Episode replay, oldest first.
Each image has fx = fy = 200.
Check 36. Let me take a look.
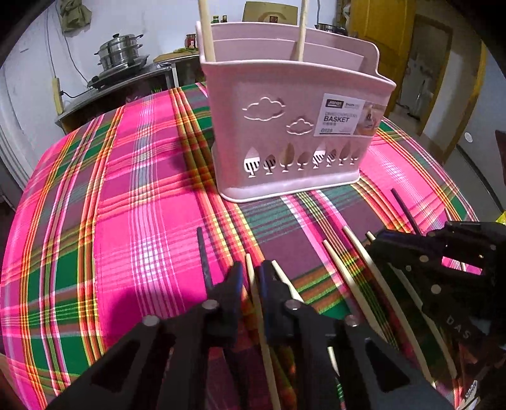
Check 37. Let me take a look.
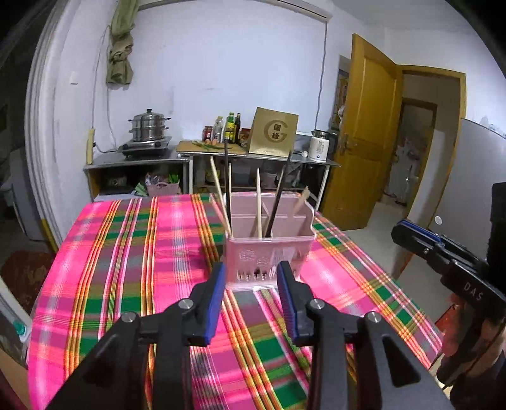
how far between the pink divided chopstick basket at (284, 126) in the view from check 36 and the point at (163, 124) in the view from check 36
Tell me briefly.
Around 8.5 inches, point to point.
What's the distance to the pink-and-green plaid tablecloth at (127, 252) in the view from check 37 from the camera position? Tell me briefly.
Around 13.9 inches.
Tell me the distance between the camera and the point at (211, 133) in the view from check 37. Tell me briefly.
It's 57.2 inches away.
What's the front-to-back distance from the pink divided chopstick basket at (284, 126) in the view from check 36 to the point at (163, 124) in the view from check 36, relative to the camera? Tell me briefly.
By about 5.2 inches.
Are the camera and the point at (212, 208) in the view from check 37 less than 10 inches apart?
no
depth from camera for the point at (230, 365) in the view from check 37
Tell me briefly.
I'd say 8.0 inches.
